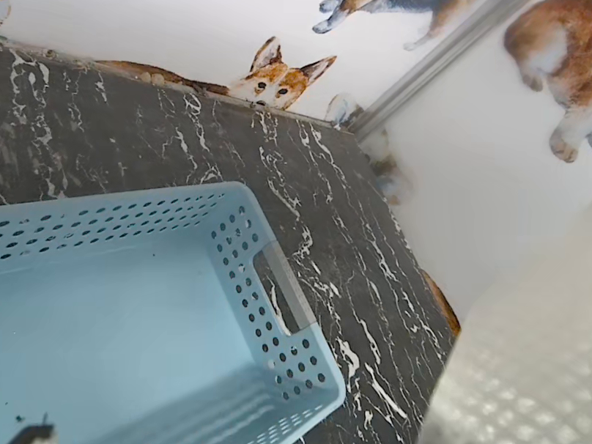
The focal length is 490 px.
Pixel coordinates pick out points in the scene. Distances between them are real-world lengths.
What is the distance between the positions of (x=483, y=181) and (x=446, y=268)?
14.8 centimetres

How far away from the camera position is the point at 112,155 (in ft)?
1.634

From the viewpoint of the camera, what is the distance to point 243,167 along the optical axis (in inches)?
25.41

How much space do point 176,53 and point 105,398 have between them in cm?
41.1

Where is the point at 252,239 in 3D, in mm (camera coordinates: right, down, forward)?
(-47, 15, 491)

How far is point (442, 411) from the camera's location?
10.8 centimetres

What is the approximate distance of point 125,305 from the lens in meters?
0.428

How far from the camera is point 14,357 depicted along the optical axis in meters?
0.343

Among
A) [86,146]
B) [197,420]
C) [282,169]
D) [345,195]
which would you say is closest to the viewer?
[197,420]

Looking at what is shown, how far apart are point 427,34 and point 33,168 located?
2.067ft

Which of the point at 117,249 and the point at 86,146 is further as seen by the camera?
the point at 86,146

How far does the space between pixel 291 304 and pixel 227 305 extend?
79mm

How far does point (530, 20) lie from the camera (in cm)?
77.1

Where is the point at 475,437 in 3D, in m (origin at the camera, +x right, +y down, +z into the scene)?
(0.033, 0.037, 0.101)

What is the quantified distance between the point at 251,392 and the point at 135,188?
222 mm

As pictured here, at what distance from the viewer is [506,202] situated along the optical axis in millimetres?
796

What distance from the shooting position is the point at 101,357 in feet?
1.283

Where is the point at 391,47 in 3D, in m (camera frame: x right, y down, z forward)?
(0.149, -0.266, 0.791)

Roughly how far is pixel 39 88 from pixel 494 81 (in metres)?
0.673

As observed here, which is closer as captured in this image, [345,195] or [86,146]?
[86,146]

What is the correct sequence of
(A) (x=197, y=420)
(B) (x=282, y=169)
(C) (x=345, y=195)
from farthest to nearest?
(C) (x=345, y=195) → (B) (x=282, y=169) → (A) (x=197, y=420)

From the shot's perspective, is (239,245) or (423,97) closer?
(239,245)

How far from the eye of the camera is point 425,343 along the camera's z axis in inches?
28.80
